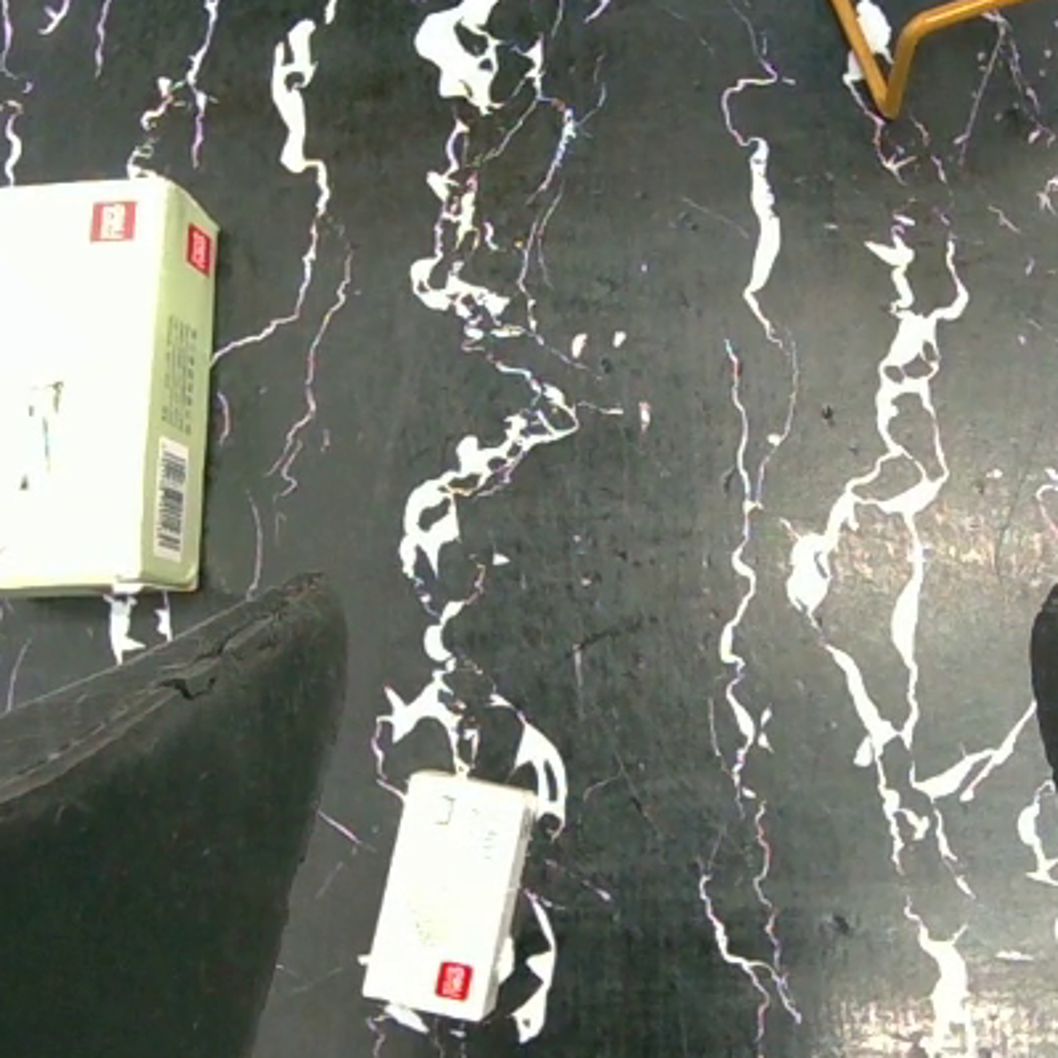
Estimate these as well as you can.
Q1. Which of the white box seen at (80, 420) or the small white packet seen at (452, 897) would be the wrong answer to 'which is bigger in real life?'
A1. the small white packet

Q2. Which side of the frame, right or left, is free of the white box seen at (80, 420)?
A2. right

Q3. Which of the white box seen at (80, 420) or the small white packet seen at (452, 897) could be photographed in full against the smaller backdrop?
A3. the small white packet

